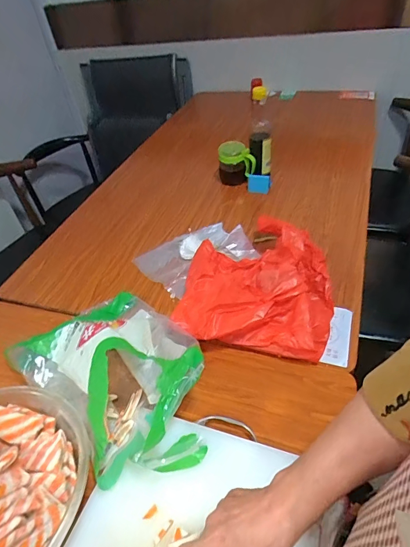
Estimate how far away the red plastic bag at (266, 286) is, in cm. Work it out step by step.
Endpoints: (186, 277), (334, 307)
True size ≈ 29.9 cm
Size in the image = √((334 − 186)² + (307 − 277)²) = 151 px
Focal length ≈ 370 px
Distance from the camera = focal length × true size / size in the image = 370 × 29.9 / 151 = 73.3 cm
